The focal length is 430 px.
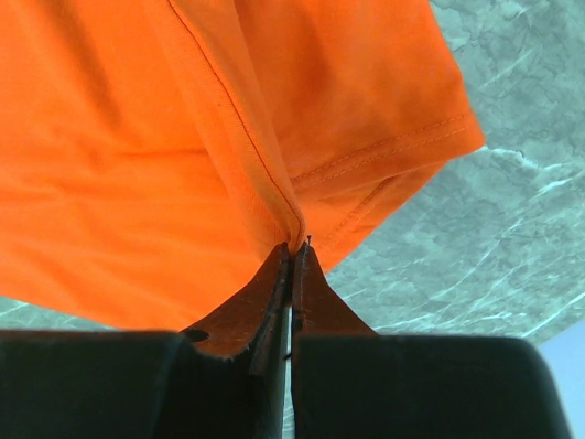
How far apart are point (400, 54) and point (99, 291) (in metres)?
0.20

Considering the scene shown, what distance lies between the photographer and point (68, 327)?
10.44 inches

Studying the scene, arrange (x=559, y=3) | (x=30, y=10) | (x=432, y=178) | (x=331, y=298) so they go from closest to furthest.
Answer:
(x=331, y=298), (x=30, y=10), (x=559, y=3), (x=432, y=178)

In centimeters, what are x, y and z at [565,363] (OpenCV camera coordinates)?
(25.4, 13.4, 39.4)

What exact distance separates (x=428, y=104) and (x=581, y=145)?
114 millimetres

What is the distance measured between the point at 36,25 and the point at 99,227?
0.315ft

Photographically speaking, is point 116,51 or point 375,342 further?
point 116,51

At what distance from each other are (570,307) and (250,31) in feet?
1.14

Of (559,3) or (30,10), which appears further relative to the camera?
(559,3)

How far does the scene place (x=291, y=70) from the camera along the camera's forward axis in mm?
180

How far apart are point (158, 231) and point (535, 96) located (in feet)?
0.67

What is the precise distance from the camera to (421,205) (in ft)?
0.82

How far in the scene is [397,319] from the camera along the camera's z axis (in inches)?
12.64

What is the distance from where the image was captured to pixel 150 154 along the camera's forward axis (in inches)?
7.65

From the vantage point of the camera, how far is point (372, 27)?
0.17 m

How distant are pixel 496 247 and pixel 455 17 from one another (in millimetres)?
165

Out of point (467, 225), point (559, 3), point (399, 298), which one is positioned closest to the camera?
point (559, 3)

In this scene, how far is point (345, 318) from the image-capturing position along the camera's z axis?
8.6cm

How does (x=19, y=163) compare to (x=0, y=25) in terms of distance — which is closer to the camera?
(x=0, y=25)

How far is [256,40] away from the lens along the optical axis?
0.17 meters

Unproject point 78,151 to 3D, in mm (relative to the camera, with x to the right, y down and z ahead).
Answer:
(-92, -29, 188)

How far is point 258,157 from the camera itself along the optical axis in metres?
0.15

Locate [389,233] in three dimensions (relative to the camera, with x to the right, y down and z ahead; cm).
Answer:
(5.9, 0.8, 26.0)
